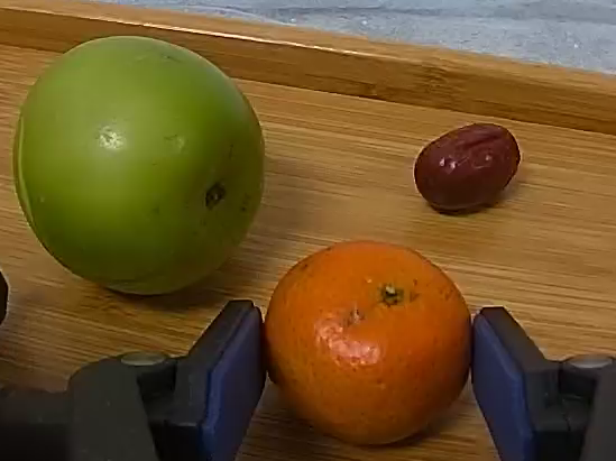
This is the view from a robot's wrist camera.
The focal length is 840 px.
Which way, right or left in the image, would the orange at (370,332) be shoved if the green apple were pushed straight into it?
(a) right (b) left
(a)
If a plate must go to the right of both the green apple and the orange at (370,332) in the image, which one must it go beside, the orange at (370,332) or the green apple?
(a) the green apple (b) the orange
(b)
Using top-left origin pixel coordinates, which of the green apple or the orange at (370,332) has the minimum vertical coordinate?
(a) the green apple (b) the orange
(a)
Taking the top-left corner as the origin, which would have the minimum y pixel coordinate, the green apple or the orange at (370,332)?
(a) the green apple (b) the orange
(a)
